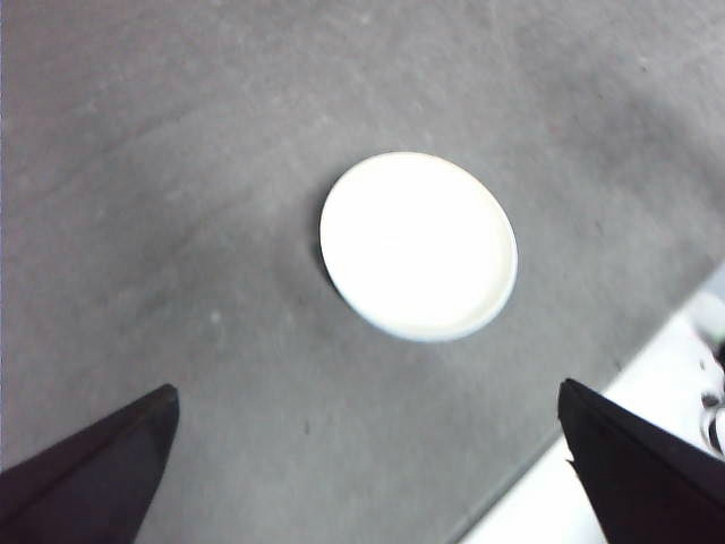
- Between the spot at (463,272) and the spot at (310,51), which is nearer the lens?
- The spot at (463,272)
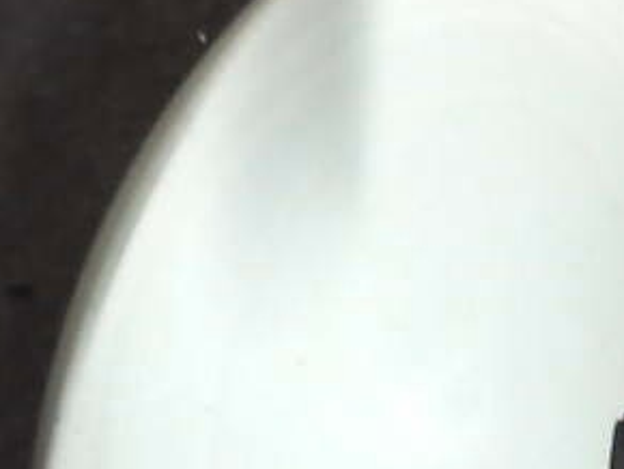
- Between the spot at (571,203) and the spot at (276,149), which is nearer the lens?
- The spot at (276,149)
